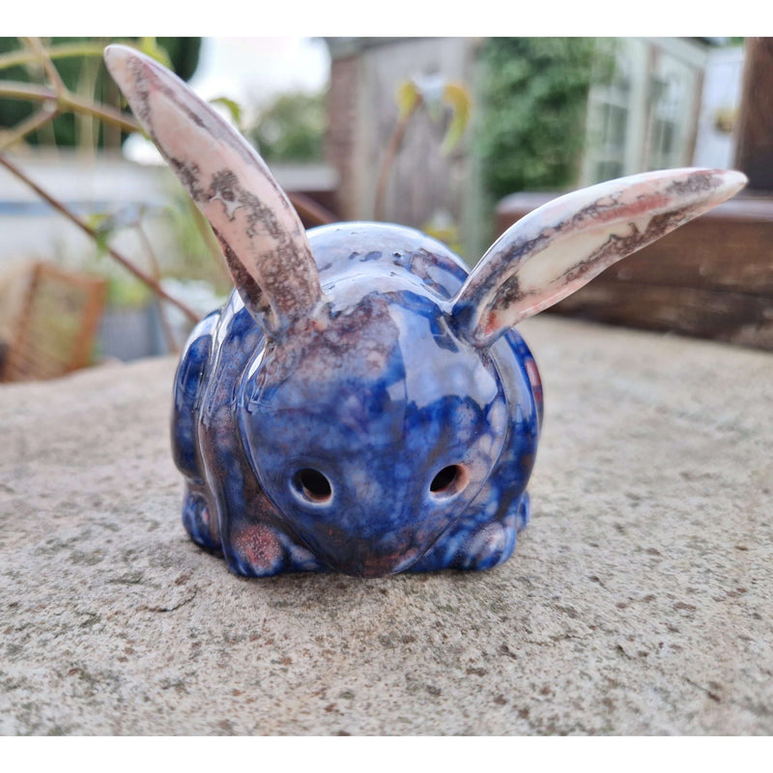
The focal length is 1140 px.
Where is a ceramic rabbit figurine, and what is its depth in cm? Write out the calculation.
Pixel: (371, 360)
Endpoints: (173, 414), (743, 182)
Size in the image = √((743 - 173)² + (414 - 182)²) = 615 px
Actual size ≈ 11.5 cm
Depth = focal length · actual size / size in the image = 1140 · 11.5 / 615 = 21.3 cm
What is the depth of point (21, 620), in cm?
22.8
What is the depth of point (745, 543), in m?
0.26
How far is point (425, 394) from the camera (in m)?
0.21
